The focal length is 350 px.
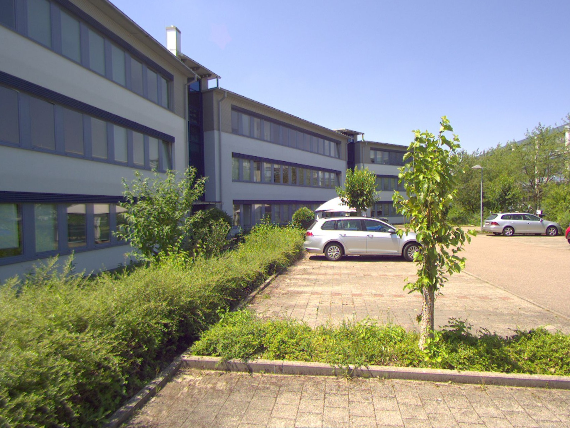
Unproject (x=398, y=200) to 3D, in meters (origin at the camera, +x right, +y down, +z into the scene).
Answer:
(1.26, -0.14, 3.80)

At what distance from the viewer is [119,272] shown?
1301 centimetres

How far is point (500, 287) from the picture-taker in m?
6.87

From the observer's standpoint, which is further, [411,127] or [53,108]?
[53,108]

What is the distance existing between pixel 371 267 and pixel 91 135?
37.9 feet

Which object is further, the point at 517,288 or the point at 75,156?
the point at 75,156

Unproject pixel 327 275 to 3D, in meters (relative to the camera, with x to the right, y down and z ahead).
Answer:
(1.04, 1.44, 8.49)

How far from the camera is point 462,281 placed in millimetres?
7533

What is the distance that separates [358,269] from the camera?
30.6ft

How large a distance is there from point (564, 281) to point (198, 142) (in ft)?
69.8

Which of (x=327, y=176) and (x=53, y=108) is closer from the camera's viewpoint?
(x=53, y=108)

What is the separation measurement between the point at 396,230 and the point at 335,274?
551 centimetres

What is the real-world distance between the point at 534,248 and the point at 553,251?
1.22 meters

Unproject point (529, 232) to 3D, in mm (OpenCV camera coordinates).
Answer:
(15871, 1114, 21717)

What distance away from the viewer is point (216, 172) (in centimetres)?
2382

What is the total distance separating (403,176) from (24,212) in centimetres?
1191

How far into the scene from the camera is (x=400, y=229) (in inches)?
135

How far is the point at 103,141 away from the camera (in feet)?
48.2

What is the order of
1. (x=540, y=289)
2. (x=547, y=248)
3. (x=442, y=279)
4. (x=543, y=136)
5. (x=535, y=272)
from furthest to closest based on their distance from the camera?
(x=543, y=136) > (x=547, y=248) > (x=535, y=272) > (x=442, y=279) > (x=540, y=289)

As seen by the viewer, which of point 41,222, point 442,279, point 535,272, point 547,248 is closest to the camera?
point 442,279

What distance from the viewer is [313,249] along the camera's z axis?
1195 cm

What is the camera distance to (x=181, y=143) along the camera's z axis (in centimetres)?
2062

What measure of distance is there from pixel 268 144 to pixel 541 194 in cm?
2341
